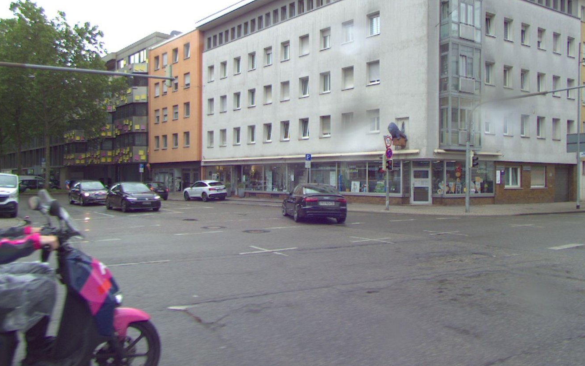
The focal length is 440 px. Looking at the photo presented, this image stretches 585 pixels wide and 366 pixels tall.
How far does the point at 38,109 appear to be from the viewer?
48.7 m

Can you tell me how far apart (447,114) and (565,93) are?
14032mm

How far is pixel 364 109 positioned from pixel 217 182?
13.4m

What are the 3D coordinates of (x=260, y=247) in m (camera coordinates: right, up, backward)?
(-0.69, -1.32, -9.29)

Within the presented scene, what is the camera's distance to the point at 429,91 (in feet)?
83.0

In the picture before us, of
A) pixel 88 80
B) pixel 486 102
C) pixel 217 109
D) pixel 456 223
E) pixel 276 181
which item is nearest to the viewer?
pixel 456 223

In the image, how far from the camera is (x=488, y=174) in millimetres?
28970

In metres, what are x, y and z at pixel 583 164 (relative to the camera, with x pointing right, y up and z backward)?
(22.55, 1.40, -34.84)

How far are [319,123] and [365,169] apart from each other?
5033 millimetres

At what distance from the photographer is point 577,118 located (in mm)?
34160

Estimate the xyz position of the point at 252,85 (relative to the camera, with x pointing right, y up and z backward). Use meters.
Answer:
(-3.36, 7.80, -36.30)

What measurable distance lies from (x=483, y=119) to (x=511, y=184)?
189 inches

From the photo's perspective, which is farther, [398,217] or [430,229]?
[398,217]

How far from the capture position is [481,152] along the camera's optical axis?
91.4 ft

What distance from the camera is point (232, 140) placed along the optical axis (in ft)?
124

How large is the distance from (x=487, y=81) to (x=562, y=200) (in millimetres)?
9525

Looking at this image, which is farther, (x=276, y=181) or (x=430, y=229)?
(x=276, y=181)

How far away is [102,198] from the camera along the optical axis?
25.9m

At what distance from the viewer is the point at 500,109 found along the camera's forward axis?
94.4 ft

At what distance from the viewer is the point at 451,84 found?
83.8 ft

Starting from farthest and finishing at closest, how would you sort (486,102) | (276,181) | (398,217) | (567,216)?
(276,181) > (486,102) > (567,216) > (398,217)

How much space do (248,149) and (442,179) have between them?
1623 centimetres

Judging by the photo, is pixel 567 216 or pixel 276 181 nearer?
pixel 567 216
